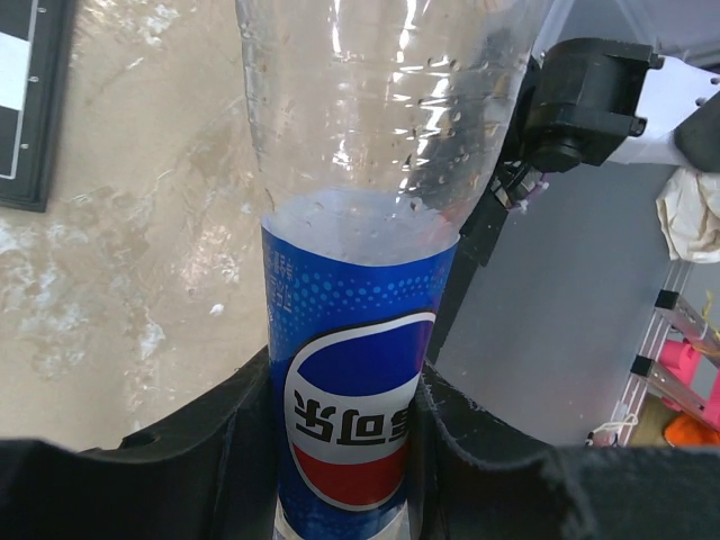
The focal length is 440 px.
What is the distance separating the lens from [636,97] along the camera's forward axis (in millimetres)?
293

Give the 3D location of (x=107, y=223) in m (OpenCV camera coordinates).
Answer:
(-0.164, -0.032, 0.274)

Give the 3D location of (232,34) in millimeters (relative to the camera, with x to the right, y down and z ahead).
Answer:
(-92, -164, 297)

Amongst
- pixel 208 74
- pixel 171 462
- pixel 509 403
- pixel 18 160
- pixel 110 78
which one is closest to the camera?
pixel 171 462

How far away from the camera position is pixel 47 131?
23.6cm

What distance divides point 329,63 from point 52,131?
24.2cm

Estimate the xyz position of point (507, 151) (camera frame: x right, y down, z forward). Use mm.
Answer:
(126, -109, 392)

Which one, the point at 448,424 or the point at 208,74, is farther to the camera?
the point at 208,74

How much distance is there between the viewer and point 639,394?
2.317 feet

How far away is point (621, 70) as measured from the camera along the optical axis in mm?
295

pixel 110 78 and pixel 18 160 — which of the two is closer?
pixel 18 160

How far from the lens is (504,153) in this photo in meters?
0.399

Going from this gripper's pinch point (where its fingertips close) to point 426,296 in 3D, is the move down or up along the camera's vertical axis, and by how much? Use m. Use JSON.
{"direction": "up", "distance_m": 0.020}

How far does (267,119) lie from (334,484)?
0.079 meters

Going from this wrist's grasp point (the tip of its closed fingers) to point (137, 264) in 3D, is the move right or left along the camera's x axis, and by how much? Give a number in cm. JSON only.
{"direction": "left", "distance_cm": 14.3}

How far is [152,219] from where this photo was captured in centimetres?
28.8

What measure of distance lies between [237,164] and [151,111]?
6.3cm

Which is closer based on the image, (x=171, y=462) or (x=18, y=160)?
(x=171, y=462)

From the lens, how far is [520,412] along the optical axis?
21.08 inches

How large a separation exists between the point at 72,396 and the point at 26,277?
0.081 meters

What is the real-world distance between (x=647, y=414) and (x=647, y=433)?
41 mm

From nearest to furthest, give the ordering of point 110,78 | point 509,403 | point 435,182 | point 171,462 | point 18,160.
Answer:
1. point 171,462
2. point 435,182
3. point 18,160
4. point 110,78
5. point 509,403

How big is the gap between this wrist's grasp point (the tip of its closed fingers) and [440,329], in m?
0.300

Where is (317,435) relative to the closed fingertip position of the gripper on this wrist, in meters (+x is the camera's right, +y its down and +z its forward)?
(-0.003, 0.011, -0.053)

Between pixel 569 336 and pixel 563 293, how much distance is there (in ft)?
0.218

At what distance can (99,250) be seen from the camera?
274 mm

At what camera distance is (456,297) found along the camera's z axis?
44.3 centimetres
